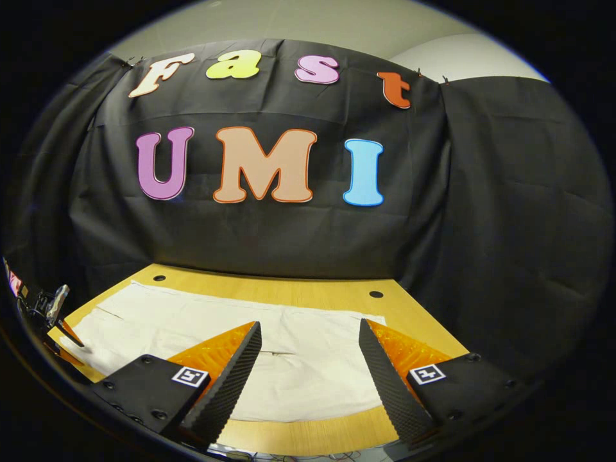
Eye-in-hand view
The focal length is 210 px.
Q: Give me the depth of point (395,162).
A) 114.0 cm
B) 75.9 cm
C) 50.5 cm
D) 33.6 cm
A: B
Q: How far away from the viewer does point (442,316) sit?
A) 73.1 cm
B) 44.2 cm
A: A
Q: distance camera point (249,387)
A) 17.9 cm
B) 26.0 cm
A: B
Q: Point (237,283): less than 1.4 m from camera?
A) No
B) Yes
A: B
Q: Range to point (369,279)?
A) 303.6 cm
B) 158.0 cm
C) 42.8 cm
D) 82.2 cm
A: D
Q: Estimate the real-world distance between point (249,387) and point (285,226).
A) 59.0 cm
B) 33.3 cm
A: A
